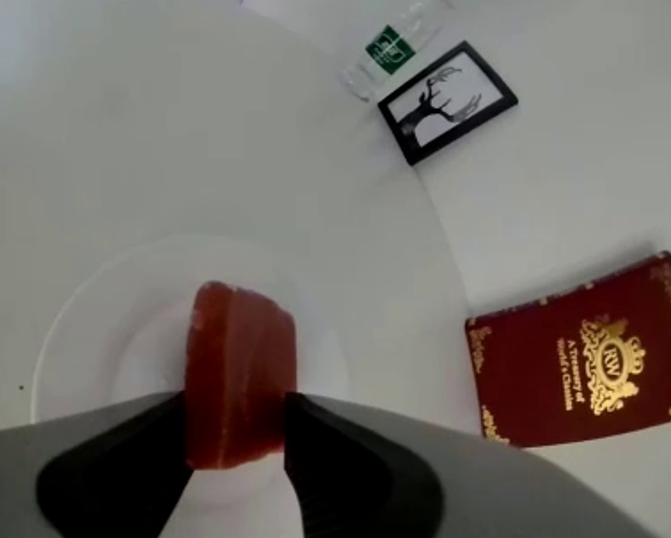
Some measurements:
Measured from the camera, the small white plate @ x=86, y=348 is 65 mm away.
The scene depth at the spot at x=434, y=272 is 347 mm.
Of the spot at x=98, y=327 and the spot at x=176, y=57, the one with the larger depth is the spot at x=176, y=57.
The range from the camera to the spot at x=233, y=150 is 166 mm.
Straight-line distance, the spot at x=73, y=368 to the spot at x=47, y=105: 145 mm.
Between the spot at x=244, y=71 and the spot at x=47, y=105, the more distant from the lens is the spot at x=244, y=71.
